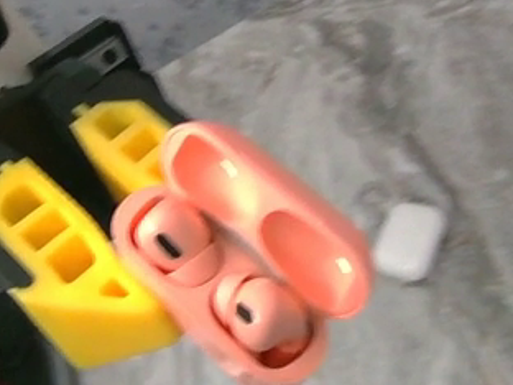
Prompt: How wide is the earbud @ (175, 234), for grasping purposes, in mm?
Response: ~15 millimeters.

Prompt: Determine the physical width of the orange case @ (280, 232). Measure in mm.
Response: ~53 millimeters.

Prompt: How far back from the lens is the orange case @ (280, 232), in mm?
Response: ~145 millimeters.

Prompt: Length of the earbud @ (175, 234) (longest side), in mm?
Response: ~21 millimeters.

